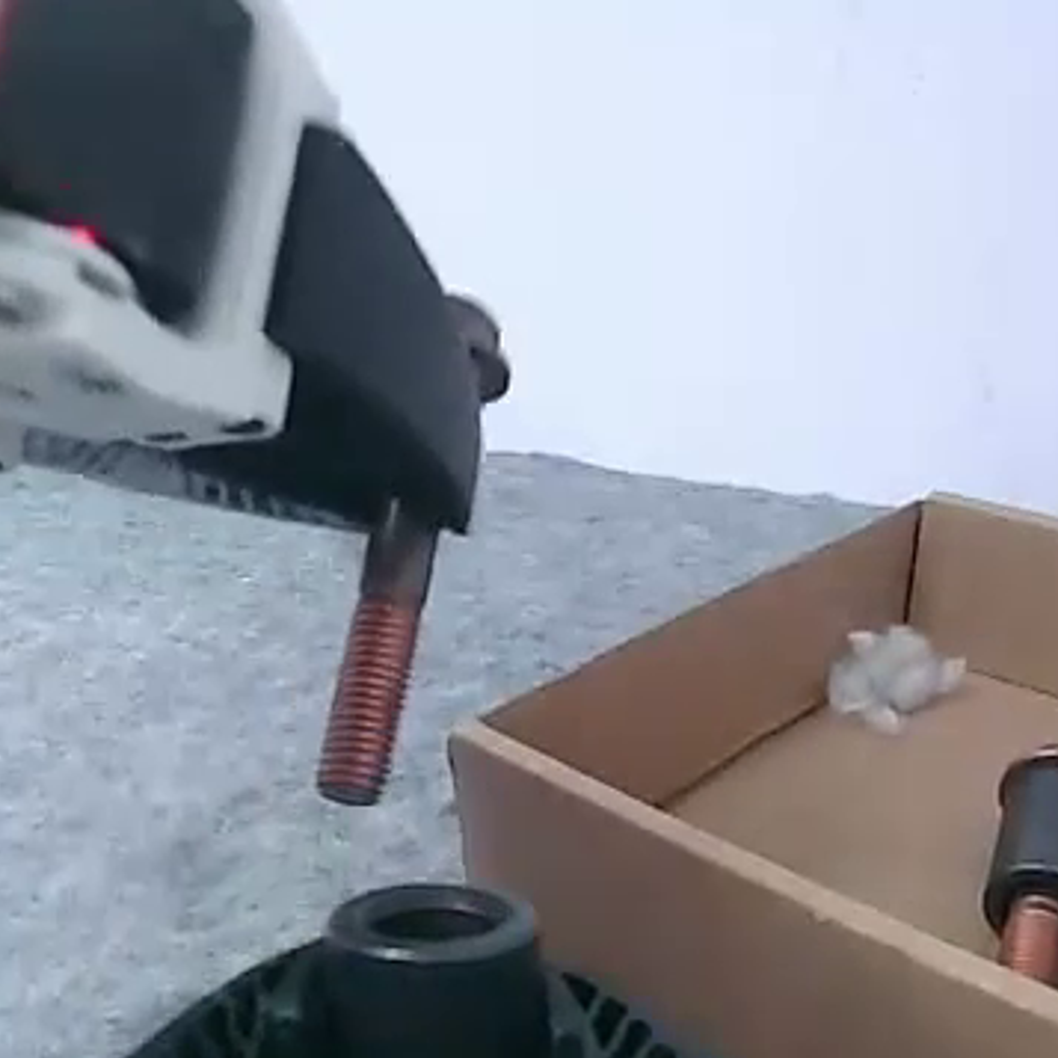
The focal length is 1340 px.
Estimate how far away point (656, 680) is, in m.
0.254
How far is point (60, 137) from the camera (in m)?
0.105
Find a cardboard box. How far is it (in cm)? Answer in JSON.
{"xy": [754, 860], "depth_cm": 18.0}
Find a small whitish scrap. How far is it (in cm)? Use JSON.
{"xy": [890, 674], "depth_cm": 28.7}
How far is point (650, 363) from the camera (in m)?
0.436
